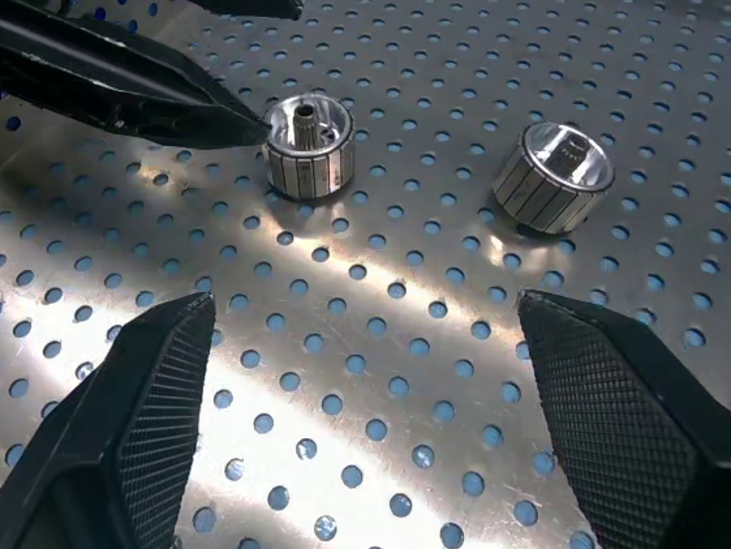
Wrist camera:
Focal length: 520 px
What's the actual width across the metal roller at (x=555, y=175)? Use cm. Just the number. 3.2
